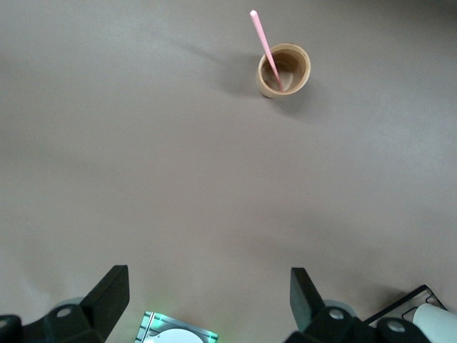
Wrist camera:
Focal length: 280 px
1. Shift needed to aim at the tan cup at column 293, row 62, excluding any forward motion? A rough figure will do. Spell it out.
right by thirteen centimetres, up by twenty-two centimetres
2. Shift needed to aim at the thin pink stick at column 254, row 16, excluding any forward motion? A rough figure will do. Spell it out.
right by four centimetres, up by twenty-four centimetres
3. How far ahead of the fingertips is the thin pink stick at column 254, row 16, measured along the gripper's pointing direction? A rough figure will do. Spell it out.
twenty-one centimetres
